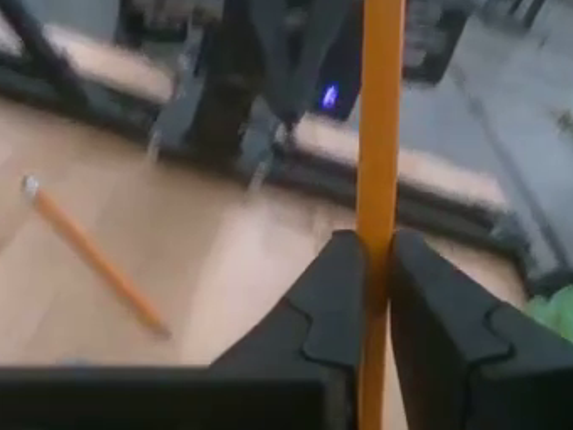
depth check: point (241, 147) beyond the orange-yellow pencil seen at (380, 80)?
yep
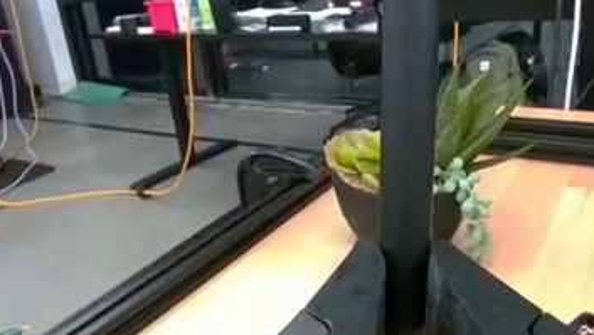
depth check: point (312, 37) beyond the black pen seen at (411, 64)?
yep
